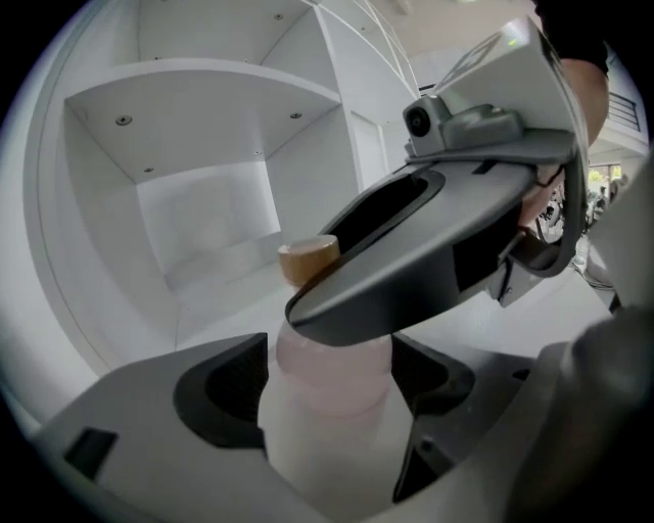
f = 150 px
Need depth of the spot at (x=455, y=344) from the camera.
0.120 m
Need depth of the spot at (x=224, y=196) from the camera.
0.279 m
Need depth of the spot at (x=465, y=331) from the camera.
0.129 m
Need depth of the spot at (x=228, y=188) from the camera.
0.282 m
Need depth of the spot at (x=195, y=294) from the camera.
0.239 m
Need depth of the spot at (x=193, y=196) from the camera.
0.235 m
